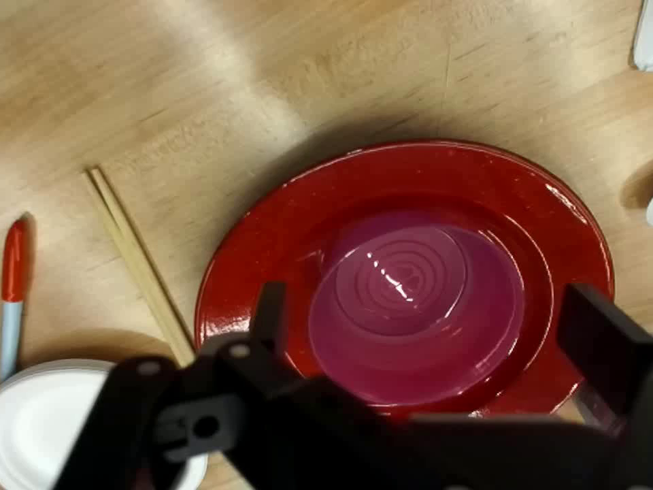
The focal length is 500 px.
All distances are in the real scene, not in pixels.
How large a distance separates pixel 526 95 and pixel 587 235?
0.083 m

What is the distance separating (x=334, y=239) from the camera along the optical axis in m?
0.279

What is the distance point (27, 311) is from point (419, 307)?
0.246m

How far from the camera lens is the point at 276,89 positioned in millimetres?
258

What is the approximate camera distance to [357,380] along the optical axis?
0.308 m

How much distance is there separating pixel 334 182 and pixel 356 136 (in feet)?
0.106

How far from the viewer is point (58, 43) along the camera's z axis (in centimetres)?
24.3

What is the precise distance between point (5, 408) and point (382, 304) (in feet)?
0.832

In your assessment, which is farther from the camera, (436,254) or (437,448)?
(436,254)

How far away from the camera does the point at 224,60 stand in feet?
0.821

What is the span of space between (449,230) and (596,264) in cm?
8.5

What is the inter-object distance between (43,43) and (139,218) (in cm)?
9.8

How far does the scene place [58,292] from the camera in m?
0.312

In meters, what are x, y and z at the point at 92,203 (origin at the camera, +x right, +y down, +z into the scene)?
(-0.132, -0.024, 0.283)

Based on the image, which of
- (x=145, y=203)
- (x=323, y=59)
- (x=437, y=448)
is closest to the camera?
(x=437, y=448)

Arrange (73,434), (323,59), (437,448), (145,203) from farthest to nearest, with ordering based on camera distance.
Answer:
1. (73,434)
2. (145,203)
3. (323,59)
4. (437,448)

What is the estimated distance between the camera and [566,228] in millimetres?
270

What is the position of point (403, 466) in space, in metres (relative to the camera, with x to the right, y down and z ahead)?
(0.011, 0.032, 0.072)

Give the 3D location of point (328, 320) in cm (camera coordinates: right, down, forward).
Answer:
(0.1, 4.6, 30.2)

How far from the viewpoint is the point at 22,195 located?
0.915ft

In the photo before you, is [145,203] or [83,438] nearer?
[83,438]

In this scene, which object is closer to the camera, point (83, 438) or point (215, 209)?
point (83, 438)

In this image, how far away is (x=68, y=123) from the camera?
261 mm
